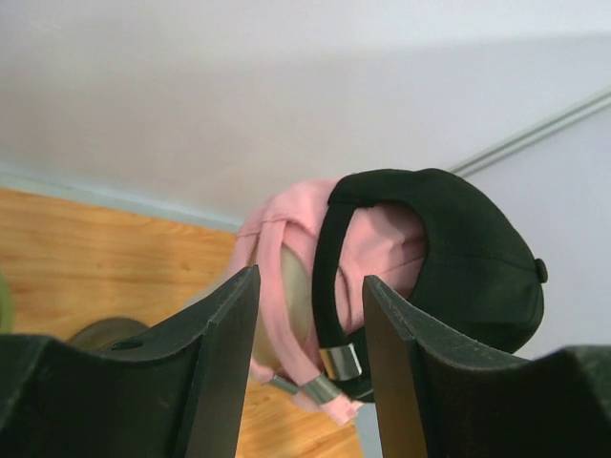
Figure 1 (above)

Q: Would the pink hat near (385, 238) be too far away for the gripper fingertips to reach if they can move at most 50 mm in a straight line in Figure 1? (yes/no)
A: Yes.
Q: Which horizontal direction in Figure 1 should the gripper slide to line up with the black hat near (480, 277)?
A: right
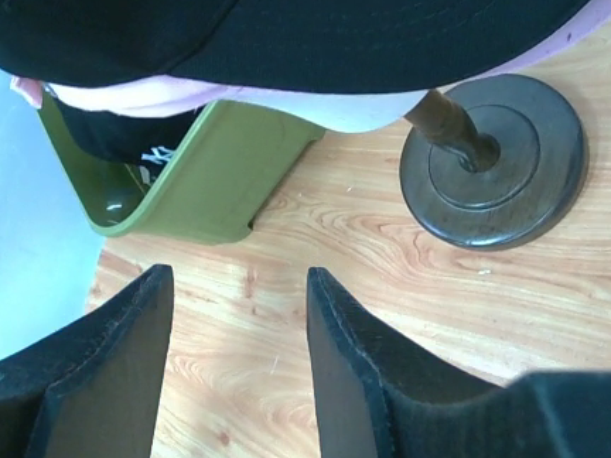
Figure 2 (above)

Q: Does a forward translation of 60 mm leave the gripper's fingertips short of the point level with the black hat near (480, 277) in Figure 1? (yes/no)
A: No.
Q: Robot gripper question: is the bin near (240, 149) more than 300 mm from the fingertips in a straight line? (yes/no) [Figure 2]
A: Yes.
